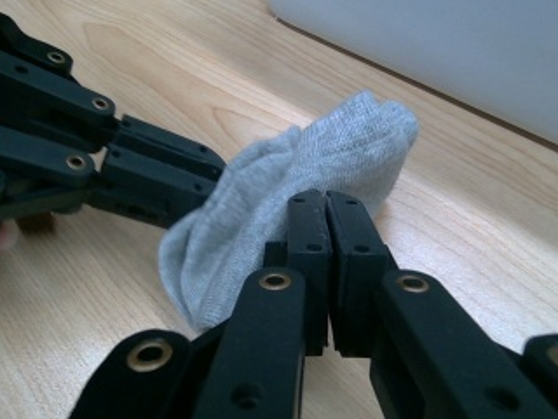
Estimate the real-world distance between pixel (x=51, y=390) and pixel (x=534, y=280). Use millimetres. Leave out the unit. 166
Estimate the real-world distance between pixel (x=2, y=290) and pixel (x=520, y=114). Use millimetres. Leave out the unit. 216
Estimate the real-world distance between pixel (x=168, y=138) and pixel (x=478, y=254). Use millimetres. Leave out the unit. 114
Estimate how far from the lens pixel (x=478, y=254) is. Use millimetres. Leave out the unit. 133
